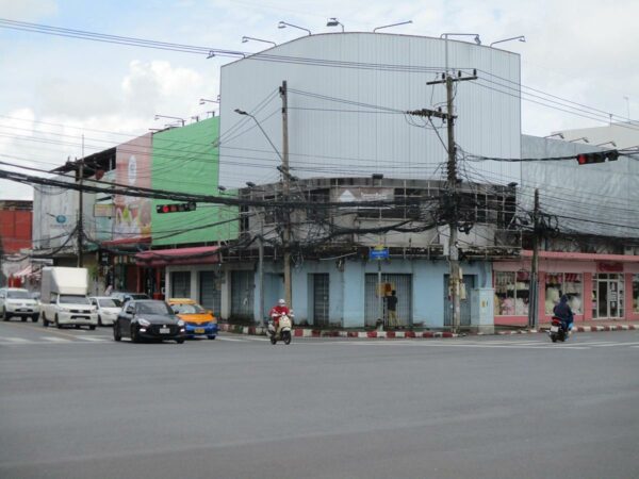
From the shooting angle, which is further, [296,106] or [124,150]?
[124,150]

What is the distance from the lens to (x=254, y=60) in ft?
156

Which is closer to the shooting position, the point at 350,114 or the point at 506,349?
the point at 506,349

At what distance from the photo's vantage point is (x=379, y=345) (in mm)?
29453

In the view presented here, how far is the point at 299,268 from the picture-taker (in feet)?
139

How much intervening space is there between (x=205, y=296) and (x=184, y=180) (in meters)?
7.54

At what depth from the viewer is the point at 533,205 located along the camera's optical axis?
1806 inches

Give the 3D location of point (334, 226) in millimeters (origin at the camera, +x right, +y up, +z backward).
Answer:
(713, 614, -38812)

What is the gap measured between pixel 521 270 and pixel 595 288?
7.81m

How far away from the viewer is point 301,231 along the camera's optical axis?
42031mm

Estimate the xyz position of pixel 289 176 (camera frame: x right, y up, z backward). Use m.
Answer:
(-1.36, 2.84, -37.72)

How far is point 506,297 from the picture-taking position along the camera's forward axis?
45750 millimetres

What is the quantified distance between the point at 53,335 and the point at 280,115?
1744 cm

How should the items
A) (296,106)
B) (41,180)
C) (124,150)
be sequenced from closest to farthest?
(41,180) < (296,106) < (124,150)

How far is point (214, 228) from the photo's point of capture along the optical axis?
49.7 m

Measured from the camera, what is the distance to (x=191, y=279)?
171ft

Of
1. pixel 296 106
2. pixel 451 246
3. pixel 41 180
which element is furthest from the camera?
pixel 296 106

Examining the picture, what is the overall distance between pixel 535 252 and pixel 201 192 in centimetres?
2043

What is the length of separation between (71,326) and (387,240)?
654 inches

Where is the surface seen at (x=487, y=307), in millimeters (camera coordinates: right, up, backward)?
(8140, -3282, -40812)

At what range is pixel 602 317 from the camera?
51.7 m

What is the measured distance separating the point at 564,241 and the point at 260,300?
18.8m

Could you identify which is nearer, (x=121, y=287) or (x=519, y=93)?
(x=519, y=93)
